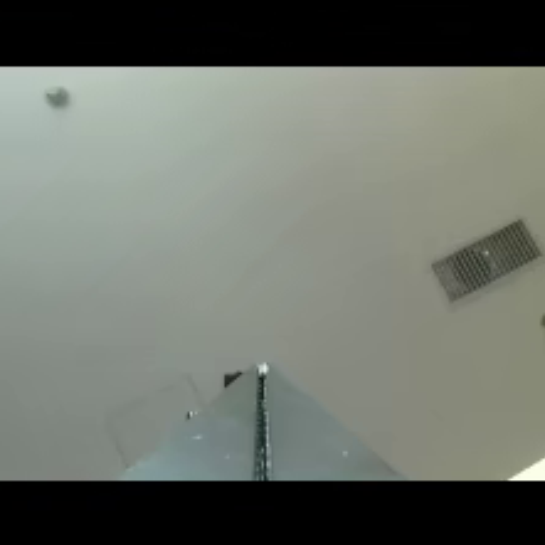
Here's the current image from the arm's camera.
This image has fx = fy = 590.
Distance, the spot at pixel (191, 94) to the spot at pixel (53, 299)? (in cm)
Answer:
Around 19.2 cm.
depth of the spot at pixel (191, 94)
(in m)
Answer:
Around 0.470 m.
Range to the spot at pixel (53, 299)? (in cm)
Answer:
Around 43.5 cm.
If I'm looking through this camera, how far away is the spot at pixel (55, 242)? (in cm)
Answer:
Around 44.2 cm.
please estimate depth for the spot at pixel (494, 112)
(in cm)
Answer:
Around 48.1 cm.
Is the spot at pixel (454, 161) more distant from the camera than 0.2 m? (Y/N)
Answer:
Y.
